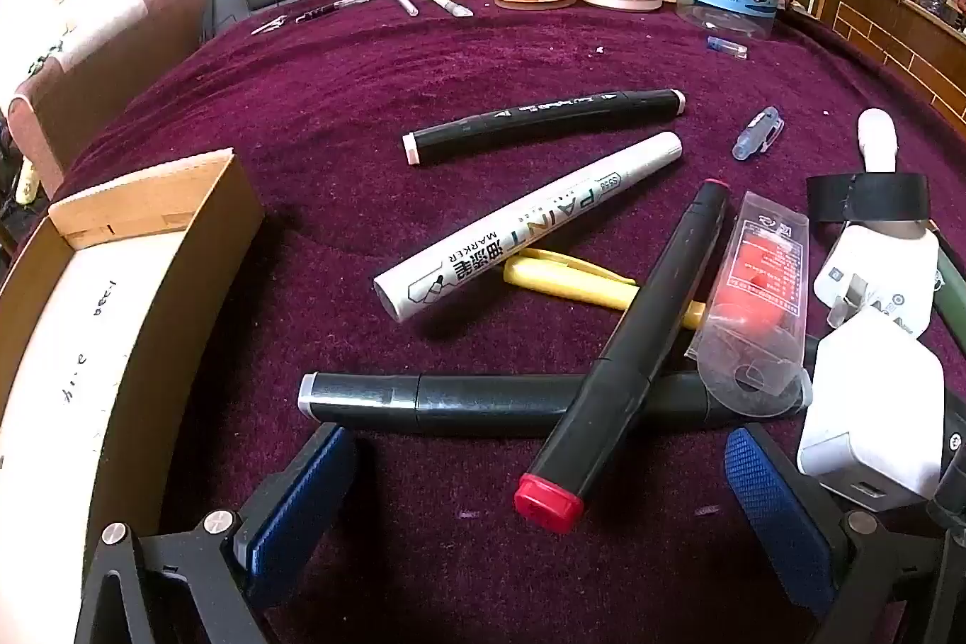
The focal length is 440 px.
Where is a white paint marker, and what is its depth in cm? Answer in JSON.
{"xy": [528, 227], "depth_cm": 13.3}
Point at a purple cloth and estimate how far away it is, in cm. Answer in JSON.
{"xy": [464, 60], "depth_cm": 24.9}
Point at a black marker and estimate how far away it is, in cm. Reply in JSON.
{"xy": [641, 336], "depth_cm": 10.1}
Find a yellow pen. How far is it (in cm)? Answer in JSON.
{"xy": [571, 280], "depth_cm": 13.2}
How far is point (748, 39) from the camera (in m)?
0.29
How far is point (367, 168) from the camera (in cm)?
18.1
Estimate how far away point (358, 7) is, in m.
0.36
